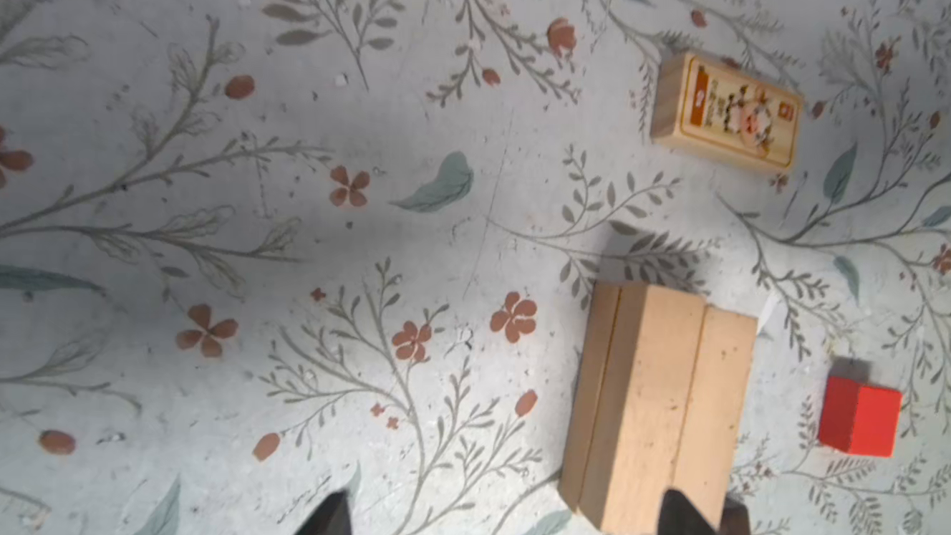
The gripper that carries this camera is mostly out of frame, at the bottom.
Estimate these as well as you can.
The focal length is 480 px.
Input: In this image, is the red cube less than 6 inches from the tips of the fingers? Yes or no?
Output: no
